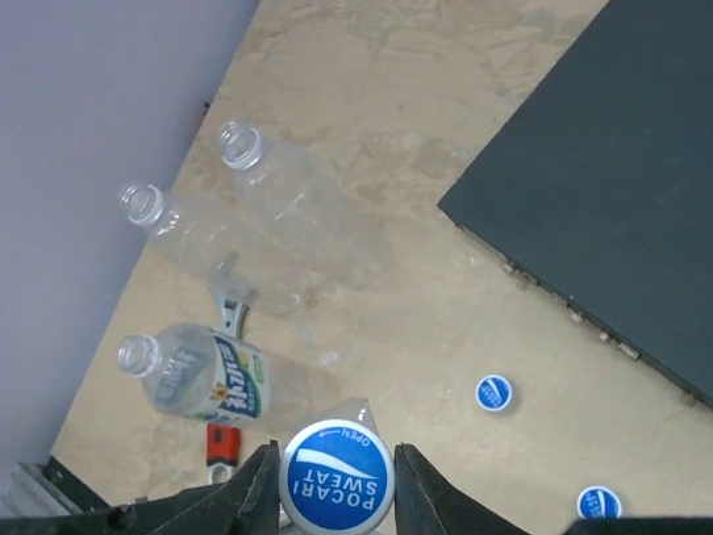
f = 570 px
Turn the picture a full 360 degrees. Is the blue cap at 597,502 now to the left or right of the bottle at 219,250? Right
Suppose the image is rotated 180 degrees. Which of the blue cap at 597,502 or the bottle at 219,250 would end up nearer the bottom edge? The bottle
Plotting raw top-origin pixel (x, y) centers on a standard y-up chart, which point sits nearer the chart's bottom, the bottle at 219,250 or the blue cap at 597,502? The bottle
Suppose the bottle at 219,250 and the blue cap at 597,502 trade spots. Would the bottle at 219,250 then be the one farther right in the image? Yes
